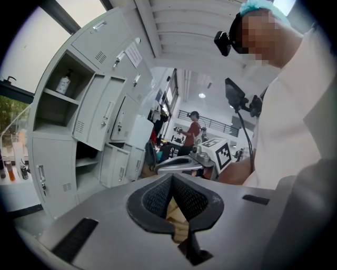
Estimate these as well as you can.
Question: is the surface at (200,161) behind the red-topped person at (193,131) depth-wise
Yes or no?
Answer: no

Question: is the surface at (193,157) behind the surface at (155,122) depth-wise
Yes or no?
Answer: no

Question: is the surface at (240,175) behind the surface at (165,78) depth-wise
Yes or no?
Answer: no

